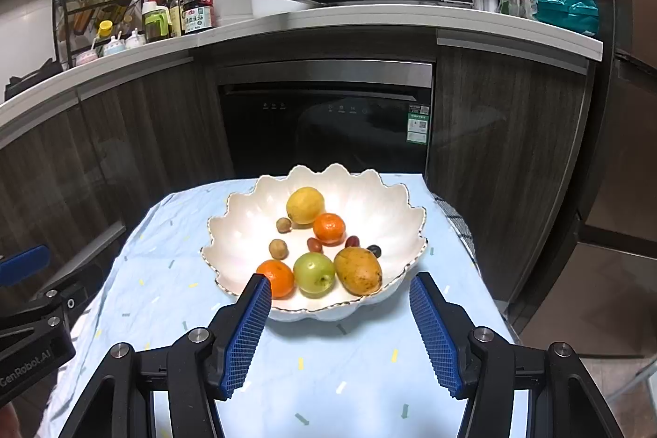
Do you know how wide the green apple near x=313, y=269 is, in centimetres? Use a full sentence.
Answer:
The true width of the green apple near x=313, y=269 is 4.6 centimetres.
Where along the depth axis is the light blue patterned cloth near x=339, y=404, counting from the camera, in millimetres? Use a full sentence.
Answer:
Seen from the camera, the light blue patterned cloth near x=339, y=404 lies at a depth of 220 millimetres.
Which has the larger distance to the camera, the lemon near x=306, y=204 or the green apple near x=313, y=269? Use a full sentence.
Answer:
Of the lemon near x=306, y=204 and the green apple near x=313, y=269, the more remote from the camera is the lemon.
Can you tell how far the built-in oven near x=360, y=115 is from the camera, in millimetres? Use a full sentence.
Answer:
The camera is separated from the built-in oven near x=360, y=115 by 607 millimetres.
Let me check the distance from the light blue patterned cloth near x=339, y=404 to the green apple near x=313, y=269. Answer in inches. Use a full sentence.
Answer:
The distance separating the light blue patterned cloth near x=339, y=404 and the green apple near x=313, y=269 is roughly 5.8 inches.
